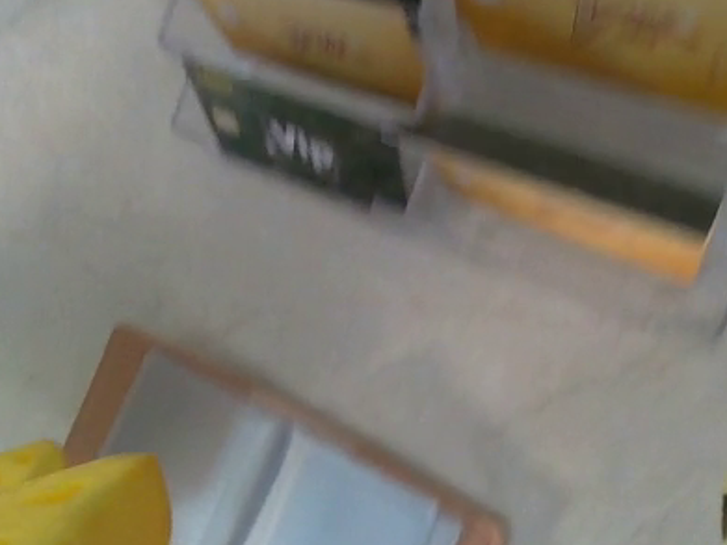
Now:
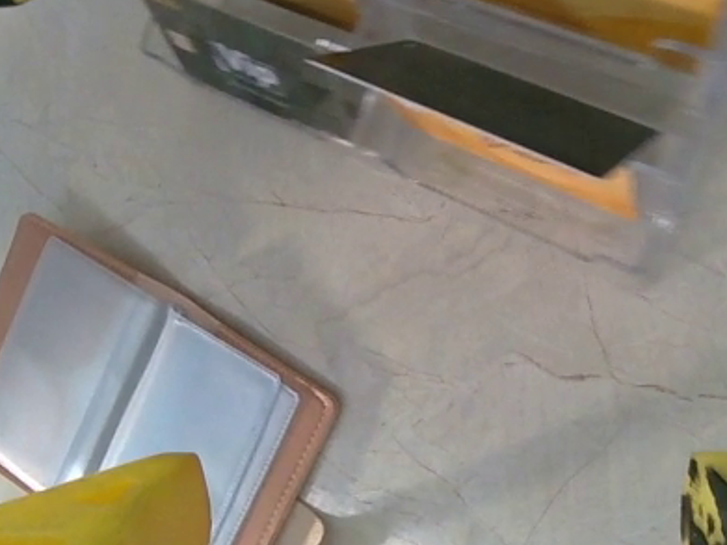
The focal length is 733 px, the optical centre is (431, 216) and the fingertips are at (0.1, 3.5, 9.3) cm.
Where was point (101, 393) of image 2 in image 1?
[211, 528]
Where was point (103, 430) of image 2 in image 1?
out of view
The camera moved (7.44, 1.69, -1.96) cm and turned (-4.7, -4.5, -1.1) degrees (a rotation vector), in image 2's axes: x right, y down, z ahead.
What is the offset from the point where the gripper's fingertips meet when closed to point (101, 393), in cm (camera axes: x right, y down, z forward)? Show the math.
Match in image 1: (211, 528)
Lens distortion: small
Without the rotation = (211, 528) rotated by (4.7, 4.5, 1.1) degrees = (273, 450)
Shift in x = 273 - 101 = 172 px
Pixels from centre = 273 - 431 = -158 px
Depth = (focal length * move right - pixels from centre * move ahead) / shift = (733 * 7.44 - (-158) * (-1.96)) / 172 = (5453.52 - 309.68) / 172 = 5143.84 / 172 = 29.9 cm
Right of the camera ~ -13.6 cm
Down from the camera ~ 7.3 cm
Offset = (right, down, depth) - fingertips = (-13.6, 7.3, 29.9) - (0.1, 3.5, 9.3) = (-13.7, 3.8, 20.6) cm
Between the fingers? no
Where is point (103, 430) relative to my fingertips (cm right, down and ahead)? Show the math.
Match in image 1: out of view, so can't triangulate
Estimated depth ~ 29.9 cm
Right of the camera = (x - centre x) * depth / focal length = (103 - 431) * 29.9 / 733 = -13.4 cm
Down from the camera = (y - centre y) * depth / focal length = (430 - 216) * 29.9 / 733 = 8.7 cm
Offset = (right, down, depth) - fingertips = (-13.4, 8.7, 29.9) - (0.1, 3.5, 9.3) = (-13.5, 5.2, 20.6) cm
Between the fingers? no
